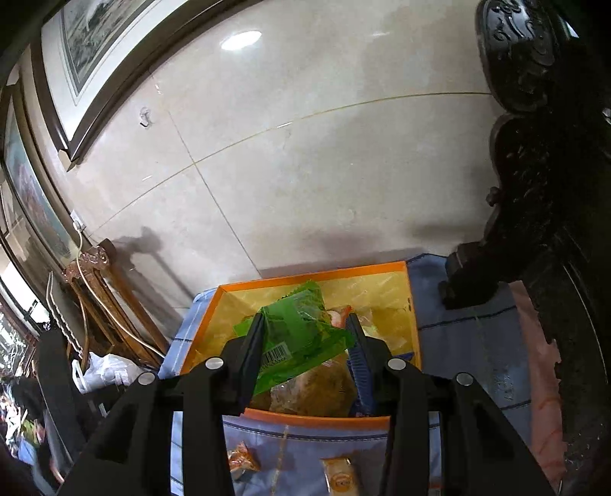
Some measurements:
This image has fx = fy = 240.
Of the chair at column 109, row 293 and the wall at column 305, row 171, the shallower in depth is the wall.
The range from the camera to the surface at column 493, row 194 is 21 cm.
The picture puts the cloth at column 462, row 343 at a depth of 29 cm.
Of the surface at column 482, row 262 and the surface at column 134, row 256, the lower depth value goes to the surface at column 482, row 262.
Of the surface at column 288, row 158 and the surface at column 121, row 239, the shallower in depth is the surface at column 288, row 158.
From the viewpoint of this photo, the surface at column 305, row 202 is 37 cm away.
